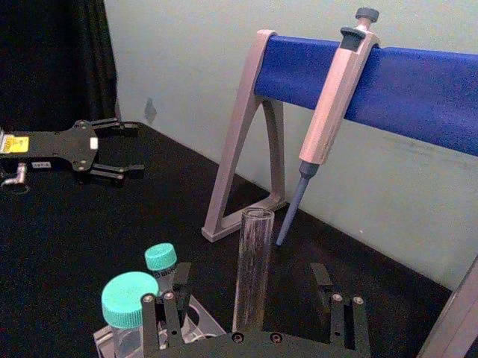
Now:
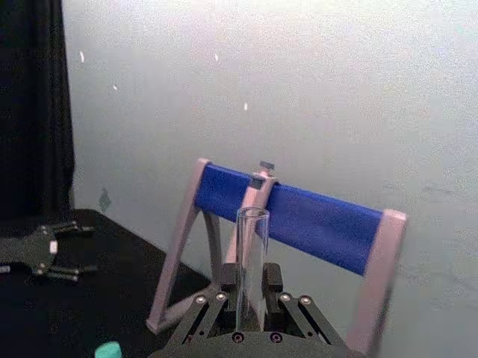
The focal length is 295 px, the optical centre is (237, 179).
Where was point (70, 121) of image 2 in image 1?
[107, 24]
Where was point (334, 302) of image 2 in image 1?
[426, 215]
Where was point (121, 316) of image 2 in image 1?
[174, 222]
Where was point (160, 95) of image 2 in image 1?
out of view
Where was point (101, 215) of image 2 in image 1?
[147, 127]
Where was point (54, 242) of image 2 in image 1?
[95, 139]
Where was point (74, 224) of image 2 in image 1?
[115, 120]
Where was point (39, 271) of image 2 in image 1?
[81, 168]
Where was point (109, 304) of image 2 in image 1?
[161, 210]
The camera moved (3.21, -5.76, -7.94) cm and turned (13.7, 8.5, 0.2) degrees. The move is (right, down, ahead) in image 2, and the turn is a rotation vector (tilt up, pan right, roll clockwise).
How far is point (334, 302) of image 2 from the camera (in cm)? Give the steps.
Match in image 1: (426, 215)
Lens distortion: small
Without the rotation = (426, 215) rotated by (-13.7, -8.5, -0.2) degrees = (378, 284)
Disparity in x = 378 - 334 = 44 px
Pixels from centre = 378 - 237 = 141 px
Depth = (focal length · move right - pixels from centre · move ahead) / disparity = (295 · 3.21 - 141 · (-7.94)) / 44 = (946.95 - (-1119.54)) / 44 = 2066.49 / 44 = 47.0 cm
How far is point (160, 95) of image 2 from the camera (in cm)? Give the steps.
Match in image 1: out of view, so can't triangulate
Depth by eye ≈ 66.0 cm
